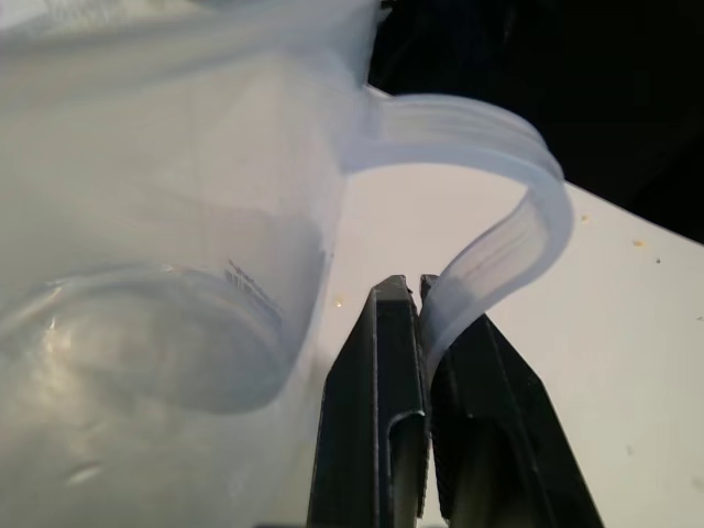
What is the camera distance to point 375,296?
80 millimetres

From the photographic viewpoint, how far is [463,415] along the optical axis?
6.2 centimetres

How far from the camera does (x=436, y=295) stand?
0.08 metres

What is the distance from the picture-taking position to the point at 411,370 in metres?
0.07

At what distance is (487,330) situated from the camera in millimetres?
73

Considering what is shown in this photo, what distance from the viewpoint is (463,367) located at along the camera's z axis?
0.219ft

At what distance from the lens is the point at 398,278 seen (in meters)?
0.09

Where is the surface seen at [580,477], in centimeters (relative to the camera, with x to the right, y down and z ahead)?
(3.0, 2.8, 5.7)

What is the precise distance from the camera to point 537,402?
0.06 metres

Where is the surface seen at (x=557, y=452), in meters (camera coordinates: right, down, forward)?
(0.028, 0.026, 0.059)

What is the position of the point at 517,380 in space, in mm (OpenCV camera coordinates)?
(26, 18, 66)

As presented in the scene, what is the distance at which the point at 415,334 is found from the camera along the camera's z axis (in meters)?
0.07
